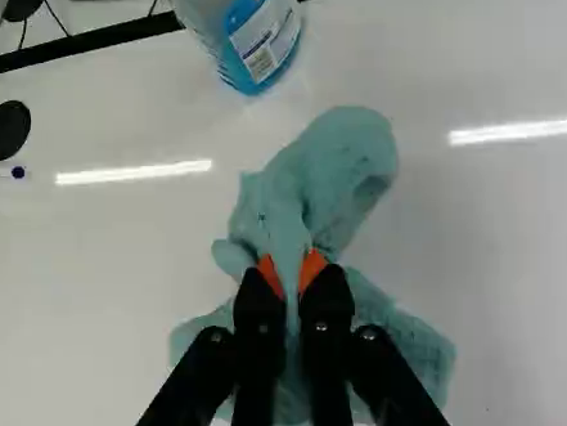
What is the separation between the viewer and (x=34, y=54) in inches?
17.41

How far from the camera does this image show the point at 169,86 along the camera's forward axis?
0.38m

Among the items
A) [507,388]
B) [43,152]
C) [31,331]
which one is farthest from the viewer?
[43,152]

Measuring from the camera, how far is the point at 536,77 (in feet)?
0.95

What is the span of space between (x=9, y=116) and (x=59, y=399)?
0.38 meters

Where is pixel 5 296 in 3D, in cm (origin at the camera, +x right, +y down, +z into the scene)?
(-34.1, 10.2, 38.0)

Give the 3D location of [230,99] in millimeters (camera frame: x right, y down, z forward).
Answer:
(-62, -134, 359)

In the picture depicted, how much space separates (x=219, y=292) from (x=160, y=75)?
28.0 centimetres

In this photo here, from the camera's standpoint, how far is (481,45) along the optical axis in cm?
30.6

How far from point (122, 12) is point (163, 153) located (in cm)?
22.0

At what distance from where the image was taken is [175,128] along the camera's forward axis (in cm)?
36.8

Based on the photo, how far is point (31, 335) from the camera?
36.3 cm

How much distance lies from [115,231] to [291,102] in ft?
0.83

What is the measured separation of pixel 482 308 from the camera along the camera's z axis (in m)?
0.27

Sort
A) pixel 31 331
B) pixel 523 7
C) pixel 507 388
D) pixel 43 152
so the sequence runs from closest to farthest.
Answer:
pixel 507 388 < pixel 523 7 < pixel 31 331 < pixel 43 152

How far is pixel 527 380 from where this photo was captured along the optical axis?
0.25m

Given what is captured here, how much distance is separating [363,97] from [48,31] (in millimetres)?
462

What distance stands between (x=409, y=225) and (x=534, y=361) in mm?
149

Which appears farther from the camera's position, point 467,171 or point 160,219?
point 160,219

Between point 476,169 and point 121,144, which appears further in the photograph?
point 121,144

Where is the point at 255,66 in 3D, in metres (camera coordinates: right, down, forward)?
(-0.029, -0.149, 0.306)

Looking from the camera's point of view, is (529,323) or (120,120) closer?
(529,323)

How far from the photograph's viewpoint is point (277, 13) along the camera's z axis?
278 millimetres
